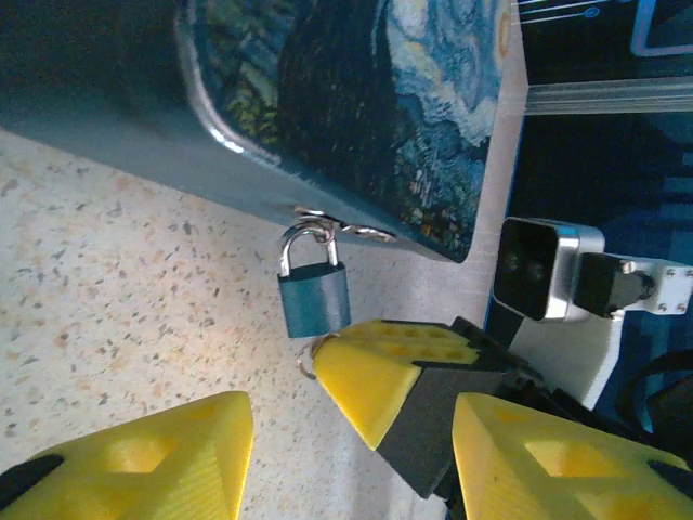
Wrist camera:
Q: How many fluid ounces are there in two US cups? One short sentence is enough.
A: Two US cups make 16 US fluid ounces.
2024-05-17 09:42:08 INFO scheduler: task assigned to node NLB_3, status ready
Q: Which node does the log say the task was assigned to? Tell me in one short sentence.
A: The task was assigned to node NLB_3.
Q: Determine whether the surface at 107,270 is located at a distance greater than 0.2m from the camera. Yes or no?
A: no
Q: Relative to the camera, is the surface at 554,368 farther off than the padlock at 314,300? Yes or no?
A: yes
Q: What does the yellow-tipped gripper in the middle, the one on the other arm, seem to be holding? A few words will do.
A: A small metal ring
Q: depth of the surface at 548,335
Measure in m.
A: 0.186m
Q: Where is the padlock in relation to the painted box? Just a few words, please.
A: Attached to the box's metal latch
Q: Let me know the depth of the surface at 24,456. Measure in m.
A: 0.113m
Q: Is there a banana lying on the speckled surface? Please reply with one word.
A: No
